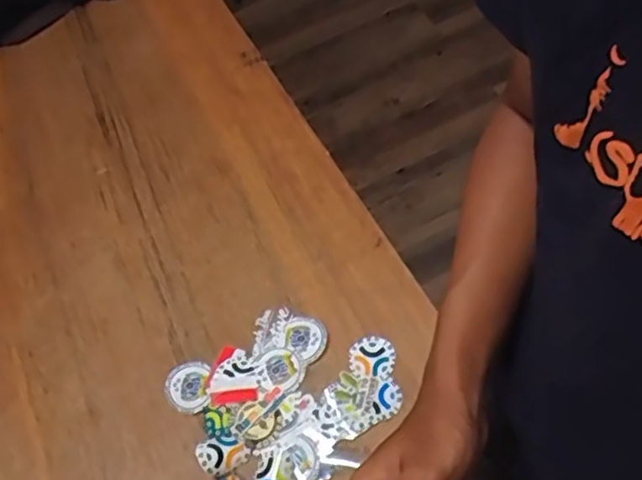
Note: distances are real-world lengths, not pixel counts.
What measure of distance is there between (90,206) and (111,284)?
131 millimetres

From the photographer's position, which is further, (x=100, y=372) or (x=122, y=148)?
(x=122, y=148)

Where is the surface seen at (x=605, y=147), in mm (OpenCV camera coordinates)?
(140, -46, 329)

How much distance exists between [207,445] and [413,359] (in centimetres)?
24.7

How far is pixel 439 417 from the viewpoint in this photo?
40.4cm

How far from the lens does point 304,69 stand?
2.061 m

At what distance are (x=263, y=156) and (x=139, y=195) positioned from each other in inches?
7.15

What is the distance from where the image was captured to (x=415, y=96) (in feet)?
6.534

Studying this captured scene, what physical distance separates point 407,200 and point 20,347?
116.2 cm

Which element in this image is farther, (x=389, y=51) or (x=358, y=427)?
(x=389, y=51)

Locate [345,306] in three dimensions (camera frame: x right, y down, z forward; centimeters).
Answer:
(3.0, 8.0, 79.9)

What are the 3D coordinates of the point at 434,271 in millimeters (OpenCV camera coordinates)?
(280, 78, 1654)

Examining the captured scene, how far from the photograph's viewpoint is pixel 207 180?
36.83 inches

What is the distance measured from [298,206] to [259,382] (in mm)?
252

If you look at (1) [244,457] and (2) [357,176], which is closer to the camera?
(1) [244,457]

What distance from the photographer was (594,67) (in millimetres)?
318

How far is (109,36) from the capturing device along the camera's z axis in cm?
112.3

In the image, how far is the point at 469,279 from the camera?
46.7cm

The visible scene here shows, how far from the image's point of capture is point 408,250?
171.5 centimetres

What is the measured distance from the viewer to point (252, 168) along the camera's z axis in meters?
0.940

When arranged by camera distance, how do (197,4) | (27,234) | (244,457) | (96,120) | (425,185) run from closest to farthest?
(244,457), (27,234), (96,120), (197,4), (425,185)

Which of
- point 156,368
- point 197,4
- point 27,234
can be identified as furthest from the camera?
point 197,4

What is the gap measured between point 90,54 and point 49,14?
0.375 feet
